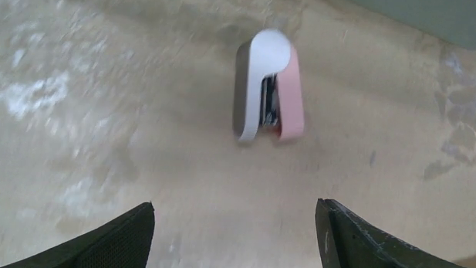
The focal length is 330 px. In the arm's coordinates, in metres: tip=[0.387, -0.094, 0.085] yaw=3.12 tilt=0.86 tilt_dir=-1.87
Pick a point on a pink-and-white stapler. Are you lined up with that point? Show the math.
Pink-and-white stapler: pixel (268, 86)
Spot straight below the gripper: (210, 183)
Gap right in the picture ~ 0.031 m
Gap up in the picture ~ 0.062 m
Picture right, in the arm's axes = (cos(yaw), sin(yaw)) = (cos(3.12), sin(3.12)) = (-1.000, 0.022)
Picture up, in the arm's axes = (-sin(yaw), cos(yaw)) = (-0.022, -1.000)
Move = gap right * picture right + gap up * picture up = 0.031 * (-1.000, 0.022) + 0.062 * (-0.022, -1.000) = (-0.032, -0.061) m
New position = tip + move = (0.387, -0.094) + (-0.032, -0.061) = (0.355, -0.155) m
Distance to move = sqrt((-0.032)**2 + (-0.061)**2) = 0.069 m
Lined up (within 0.02 m)? 0.069 >= 0.02, so no
